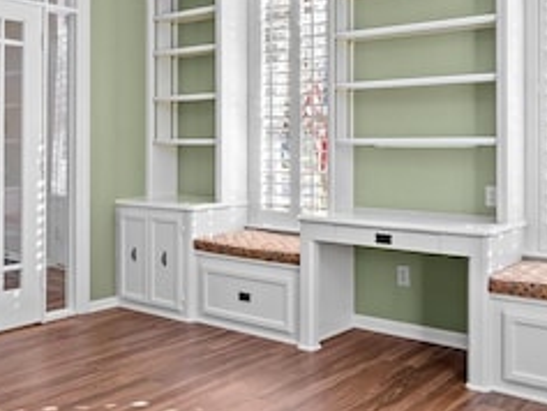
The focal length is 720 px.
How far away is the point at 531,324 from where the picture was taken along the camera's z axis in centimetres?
348

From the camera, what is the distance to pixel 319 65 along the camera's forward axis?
4724 millimetres

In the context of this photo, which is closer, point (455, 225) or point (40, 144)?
point (455, 225)

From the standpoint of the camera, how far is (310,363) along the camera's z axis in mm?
4033

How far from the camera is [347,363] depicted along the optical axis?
4022 millimetres

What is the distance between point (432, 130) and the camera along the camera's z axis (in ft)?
14.1

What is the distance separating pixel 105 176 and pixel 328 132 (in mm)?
1706

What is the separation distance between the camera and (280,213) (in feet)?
16.6

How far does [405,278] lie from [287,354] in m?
0.89

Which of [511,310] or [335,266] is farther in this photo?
[335,266]

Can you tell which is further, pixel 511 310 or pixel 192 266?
pixel 192 266

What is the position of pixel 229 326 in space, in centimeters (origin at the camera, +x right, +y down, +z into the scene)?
(-29, 77, 470)

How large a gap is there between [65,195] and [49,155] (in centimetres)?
30

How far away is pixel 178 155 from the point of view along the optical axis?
5667 mm

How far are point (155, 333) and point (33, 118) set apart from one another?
1.60m

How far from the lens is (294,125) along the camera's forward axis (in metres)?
4.84

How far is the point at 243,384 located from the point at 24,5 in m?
2.74

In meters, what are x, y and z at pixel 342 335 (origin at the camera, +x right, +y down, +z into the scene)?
(0.43, 0.80, 4.57)

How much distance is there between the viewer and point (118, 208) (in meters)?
5.20

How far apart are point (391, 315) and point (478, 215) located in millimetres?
864

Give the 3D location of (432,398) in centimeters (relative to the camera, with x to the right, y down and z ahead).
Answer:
(76, 91, 351)
